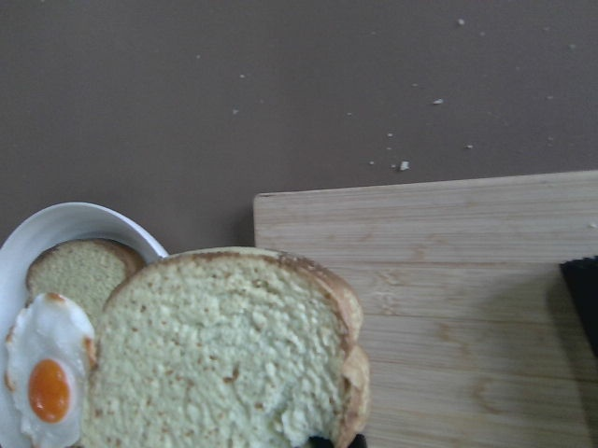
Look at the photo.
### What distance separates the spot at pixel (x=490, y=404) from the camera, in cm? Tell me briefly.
The depth of the spot at pixel (x=490, y=404) is 19.4 cm.

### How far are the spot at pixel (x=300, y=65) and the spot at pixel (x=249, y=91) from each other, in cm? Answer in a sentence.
A string stretched from the spot at pixel (x=300, y=65) to the spot at pixel (x=249, y=91) would measure 3.5 cm.

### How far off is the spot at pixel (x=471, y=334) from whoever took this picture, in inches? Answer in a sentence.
Relative to the camera, the spot at pixel (x=471, y=334) sits at a depth of 7.8 in.

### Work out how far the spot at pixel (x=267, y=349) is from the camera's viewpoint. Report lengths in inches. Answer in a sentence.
From where the picture was taken, the spot at pixel (x=267, y=349) is about 5.7 in away.

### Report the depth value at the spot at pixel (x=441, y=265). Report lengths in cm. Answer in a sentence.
From where the picture was taken, the spot at pixel (x=441, y=265) is about 20.3 cm away.

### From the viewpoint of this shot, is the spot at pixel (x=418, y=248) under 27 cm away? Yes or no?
yes

